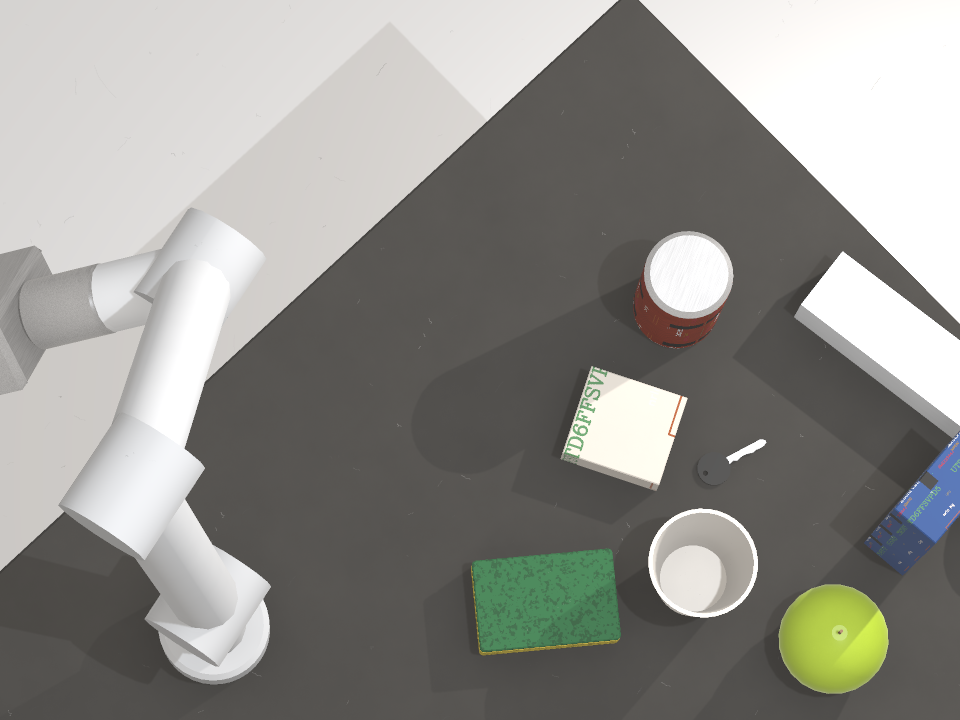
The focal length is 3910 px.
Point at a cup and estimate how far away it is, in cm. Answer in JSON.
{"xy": [703, 563], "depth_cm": 296.3}
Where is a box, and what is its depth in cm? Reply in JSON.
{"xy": [624, 428], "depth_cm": 295.4}
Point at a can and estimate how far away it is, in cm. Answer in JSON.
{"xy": [682, 289], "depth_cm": 288.2}
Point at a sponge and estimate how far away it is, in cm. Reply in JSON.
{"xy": [545, 601], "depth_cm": 293.1}
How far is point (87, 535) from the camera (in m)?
2.955
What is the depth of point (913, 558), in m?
2.894
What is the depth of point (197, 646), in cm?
275.4
